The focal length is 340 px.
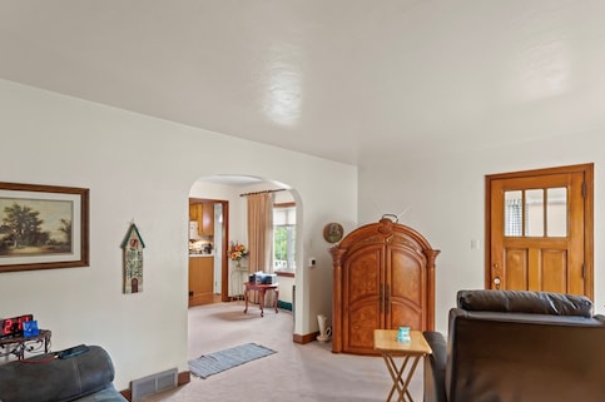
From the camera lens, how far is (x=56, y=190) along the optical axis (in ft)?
8.50

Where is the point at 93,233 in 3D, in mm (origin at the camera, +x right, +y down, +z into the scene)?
(-1676, 273, 2761)

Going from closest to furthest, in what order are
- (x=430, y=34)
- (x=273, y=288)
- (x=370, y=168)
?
1. (x=430, y=34)
2. (x=370, y=168)
3. (x=273, y=288)

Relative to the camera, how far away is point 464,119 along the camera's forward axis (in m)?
3.18

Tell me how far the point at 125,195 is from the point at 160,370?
1.61 metres

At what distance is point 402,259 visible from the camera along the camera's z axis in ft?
13.0

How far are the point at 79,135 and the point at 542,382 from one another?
11.3 ft

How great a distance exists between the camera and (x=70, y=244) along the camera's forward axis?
8.64ft

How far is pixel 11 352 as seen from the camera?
2180mm

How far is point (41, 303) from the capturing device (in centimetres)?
248

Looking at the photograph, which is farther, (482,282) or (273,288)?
(273,288)

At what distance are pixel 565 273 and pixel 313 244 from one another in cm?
291

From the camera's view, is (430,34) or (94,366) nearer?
(430,34)

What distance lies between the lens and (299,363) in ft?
12.1

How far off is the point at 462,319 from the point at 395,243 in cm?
235

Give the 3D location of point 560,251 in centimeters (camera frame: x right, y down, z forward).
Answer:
(280, 55, 355)

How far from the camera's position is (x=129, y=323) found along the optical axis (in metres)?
2.88

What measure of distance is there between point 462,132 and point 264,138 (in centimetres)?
212

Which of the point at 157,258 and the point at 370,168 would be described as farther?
the point at 370,168

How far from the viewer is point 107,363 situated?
2.19m

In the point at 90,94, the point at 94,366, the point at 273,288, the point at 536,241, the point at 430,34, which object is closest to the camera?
the point at 430,34

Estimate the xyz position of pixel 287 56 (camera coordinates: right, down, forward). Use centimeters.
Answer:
(-8, -82, 204)

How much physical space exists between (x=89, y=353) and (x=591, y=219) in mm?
4584
